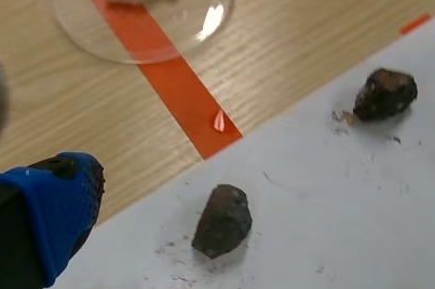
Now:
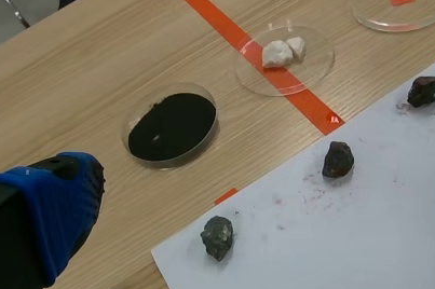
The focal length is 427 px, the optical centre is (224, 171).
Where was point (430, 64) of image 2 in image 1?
[391, 40]
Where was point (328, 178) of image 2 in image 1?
[202, 255]
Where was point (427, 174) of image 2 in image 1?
[375, 260]
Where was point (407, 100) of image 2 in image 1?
[353, 109]
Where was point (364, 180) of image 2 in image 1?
[267, 260]
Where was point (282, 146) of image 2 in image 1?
[123, 172]
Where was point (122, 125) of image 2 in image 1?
out of view
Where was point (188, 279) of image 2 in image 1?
out of view
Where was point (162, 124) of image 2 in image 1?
out of view
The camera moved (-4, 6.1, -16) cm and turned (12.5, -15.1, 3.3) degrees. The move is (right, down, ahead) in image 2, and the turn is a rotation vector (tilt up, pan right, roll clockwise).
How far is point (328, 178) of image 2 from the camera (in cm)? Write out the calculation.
In image 1: (202, 255)
Lens distortion: small
Without the rotation = (202, 255) rotated by (-12.5, 15.1, -3.3) degrees = (327, 360)
Parallax in y = 360 - 178 = 182 px
Pixels from centre = 360 - 171 = 189 px
Depth = (focal length × move down - pixels from centre × move ahead) / parallax = (427 × 6.1 - 189 × (-16)) / 182 = (2604.7 - (-3024)) / 182 = 5628.7 / 182 = 30.9 cm
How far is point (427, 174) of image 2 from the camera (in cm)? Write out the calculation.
In image 1: (375, 260)
Lens distortion: small
Without the rotation = (375, 260) rotated by (-12.5, 15.1, -3.3) degrees = (548, 372)
Parallax in y = 372 - 174 = 198 px
Pixels from centre = 372 - 171 = 201 px
Depth = (focal length × move down - pixels from centre × move ahead) / parallax = (427 × 6.1 - 201 × (-16)) / 198 = (2604.7 - (-3216)) / 198 = 5820.7 / 198 = 29.4 cm
